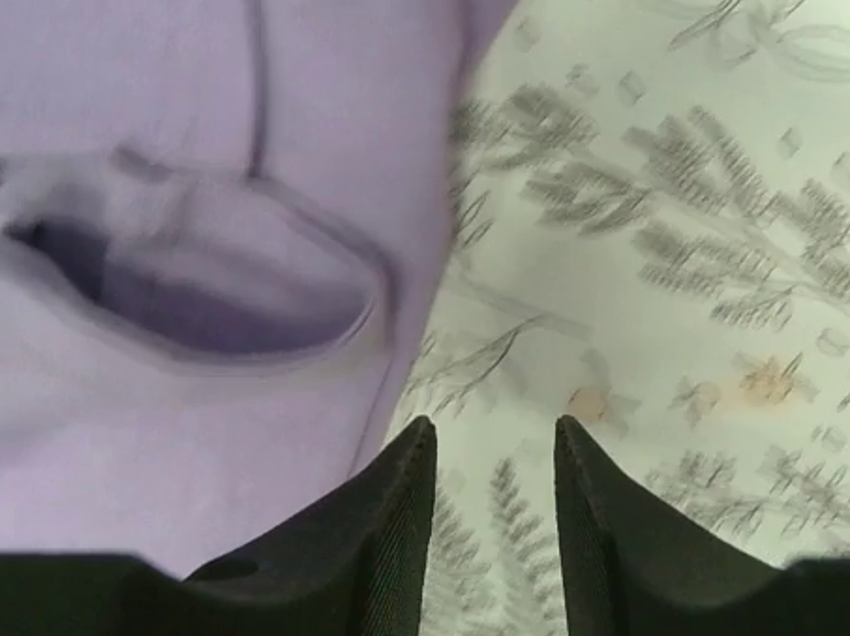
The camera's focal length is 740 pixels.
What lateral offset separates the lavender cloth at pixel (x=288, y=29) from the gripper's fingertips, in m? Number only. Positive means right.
-0.042
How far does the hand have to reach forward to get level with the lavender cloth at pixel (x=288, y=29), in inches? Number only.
2.5
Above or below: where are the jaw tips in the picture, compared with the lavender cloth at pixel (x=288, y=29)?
below
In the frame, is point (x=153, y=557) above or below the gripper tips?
below
